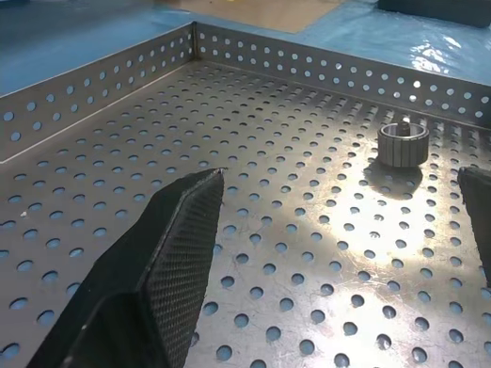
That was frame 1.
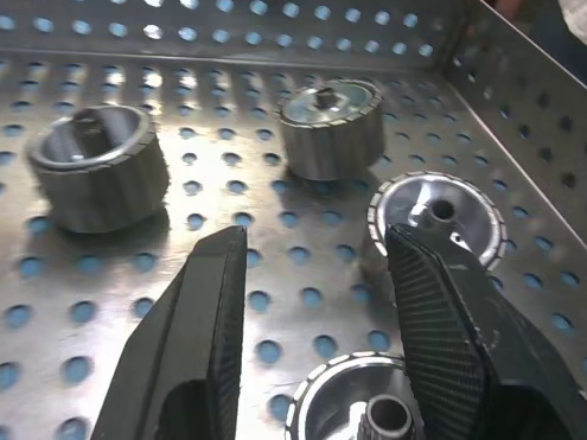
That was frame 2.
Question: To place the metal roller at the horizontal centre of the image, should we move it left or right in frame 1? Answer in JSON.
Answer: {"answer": "left"}

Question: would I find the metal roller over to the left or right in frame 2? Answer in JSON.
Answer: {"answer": "left"}

